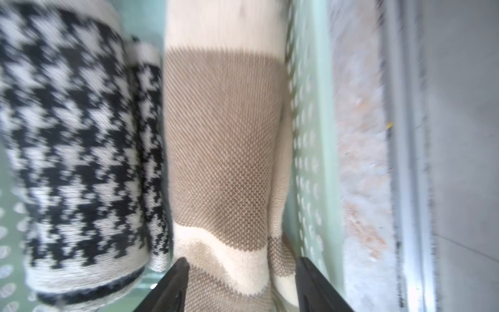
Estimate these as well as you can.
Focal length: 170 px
Robot self-check: advance 3.1 cm in gripper direction; still short of the cloth at (226, 78)? Return JSON.
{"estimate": true}

I need to center on the black-and-white houndstooth scarf at (89, 176). Shift left or right? Return JSON.
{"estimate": "left"}

Tell me how much farther the gripper must advance to line up with the black-and-white houndstooth scarf at (89, 176). [cm] Round it. Return JSON.
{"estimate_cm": 5}

If you want to line up with the cloth at (226, 78), is it a left or a right move? Return JSON.
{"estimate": "left"}

In the end effector's frame, what's the up/down move from the current aim to the cloth at (226, 78) (cm)? Round it. Return JSON. Positive means down.
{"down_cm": -8}

Is it an upward or downward move in the gripper's image to point at the black-and-white houndstooth scarf at (89, 176)? Return JSON.
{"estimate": "up"}

